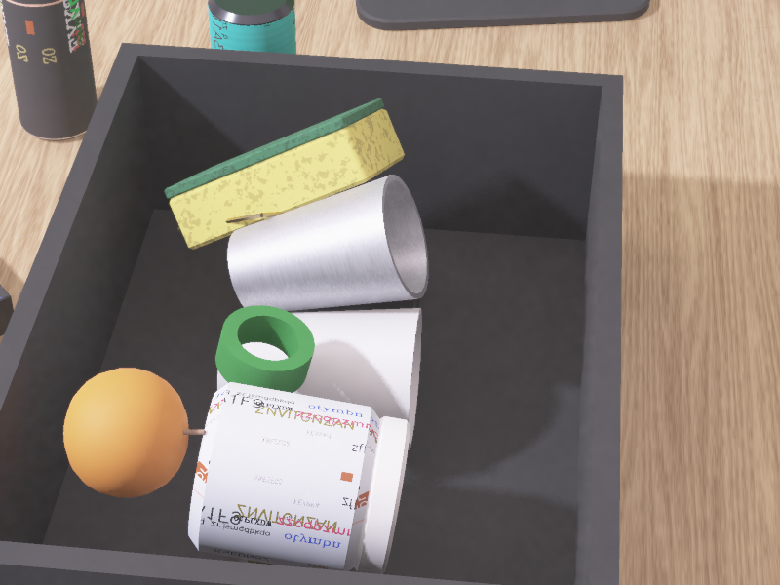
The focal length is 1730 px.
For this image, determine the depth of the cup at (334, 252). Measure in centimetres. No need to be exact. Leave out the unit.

90

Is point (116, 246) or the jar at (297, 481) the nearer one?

jar at (297, 481)

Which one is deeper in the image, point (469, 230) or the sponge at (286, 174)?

point (469, 230)

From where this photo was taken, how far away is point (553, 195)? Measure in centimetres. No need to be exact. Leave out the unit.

106

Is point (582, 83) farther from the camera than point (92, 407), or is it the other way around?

point (582, 83)

